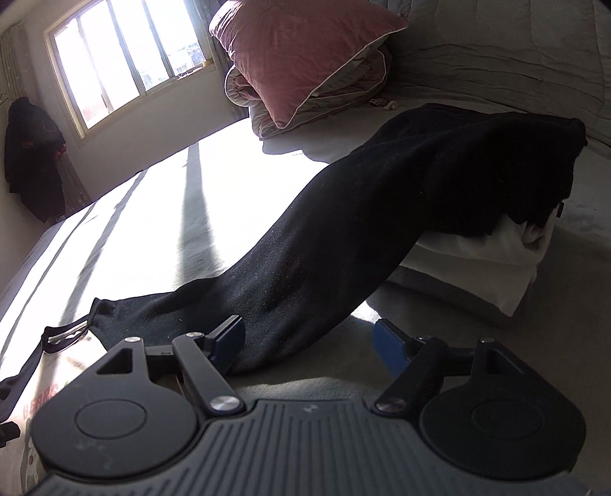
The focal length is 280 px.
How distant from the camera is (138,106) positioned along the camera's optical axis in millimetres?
1876

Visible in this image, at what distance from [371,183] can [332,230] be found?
1.75 inches

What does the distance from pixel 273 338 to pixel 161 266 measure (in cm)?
26.4

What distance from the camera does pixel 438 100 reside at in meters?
0.556

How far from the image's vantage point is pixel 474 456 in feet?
0.119

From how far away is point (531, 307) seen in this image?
16.1 cm

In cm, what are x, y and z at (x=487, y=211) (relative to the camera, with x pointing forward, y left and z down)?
(11.5, -8.5, -2.0)

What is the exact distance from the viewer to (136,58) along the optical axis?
5.653 ft

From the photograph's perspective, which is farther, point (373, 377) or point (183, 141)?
point (183, 141)

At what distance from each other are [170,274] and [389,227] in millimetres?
310

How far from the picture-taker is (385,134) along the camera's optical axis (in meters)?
0.219

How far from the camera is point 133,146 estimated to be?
6.620 feet

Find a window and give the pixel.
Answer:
(122, 57)

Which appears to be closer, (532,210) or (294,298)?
(532,210)

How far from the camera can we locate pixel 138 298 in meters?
0.324

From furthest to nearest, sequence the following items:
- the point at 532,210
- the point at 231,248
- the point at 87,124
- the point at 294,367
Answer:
the point at 87,124
the point at 231,248
the point at 294,367
the point at 532,210

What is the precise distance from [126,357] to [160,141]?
2.564 m

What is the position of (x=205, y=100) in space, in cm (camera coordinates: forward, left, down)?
(203.7, 86.9, -128.4)

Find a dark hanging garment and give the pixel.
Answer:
[34, 153]
